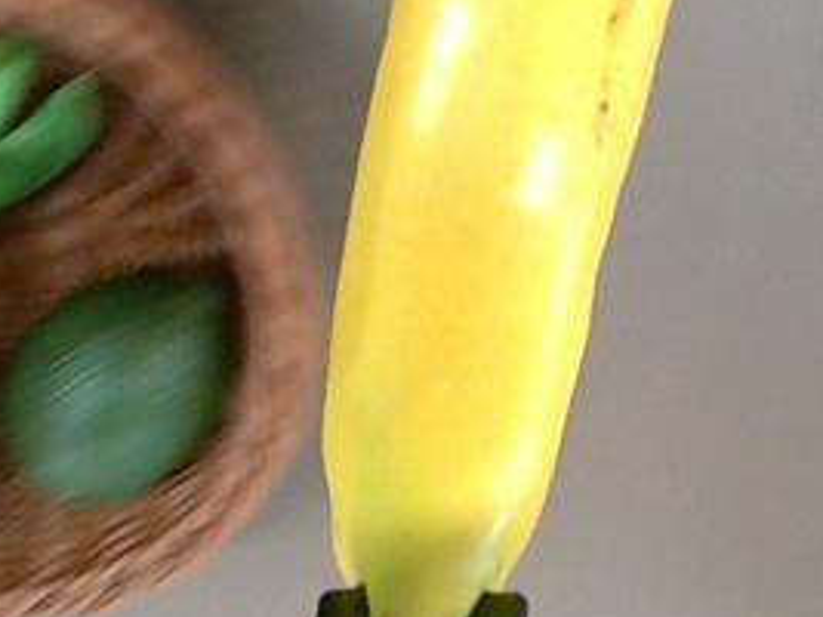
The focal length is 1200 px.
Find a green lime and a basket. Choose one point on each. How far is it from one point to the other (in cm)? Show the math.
Green lime: at (112, 393), depth ≈ 36.7 cm
Basket: at (180, 186), depth ≈ 40.0 cm
Offset across the image ≈ 6.6 cm
Depth offset = 40.0 − 36.7 = 3.3 cm
Straight-line distance = √(offset across the image² + depth offset²) = √(6.6² + 3.3²) = 7.4 cm
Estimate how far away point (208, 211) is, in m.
0.40
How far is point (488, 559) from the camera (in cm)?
14.6
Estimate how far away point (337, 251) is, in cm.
42.6
